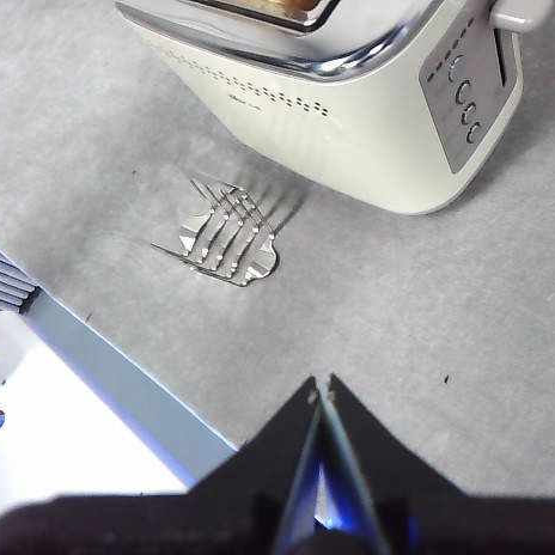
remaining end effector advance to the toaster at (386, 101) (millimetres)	197
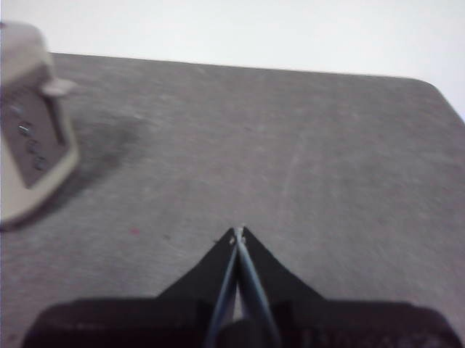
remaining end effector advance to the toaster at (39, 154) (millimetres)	216
